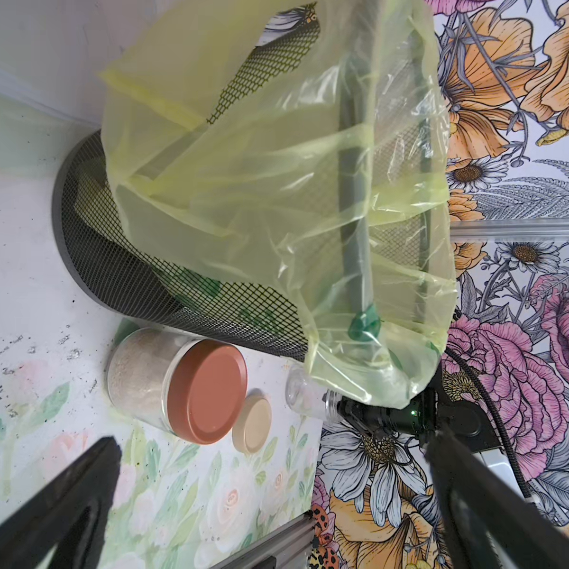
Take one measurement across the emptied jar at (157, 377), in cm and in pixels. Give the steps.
True span ≈ 12.9 cm
Edges: (109, 364), (243, 402)
Span in the image = sqrt((243 - 109)^2 + (402 - 364)^2) = 139 px
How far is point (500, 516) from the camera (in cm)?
6.6
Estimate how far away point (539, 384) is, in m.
0.691
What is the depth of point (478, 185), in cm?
69.6
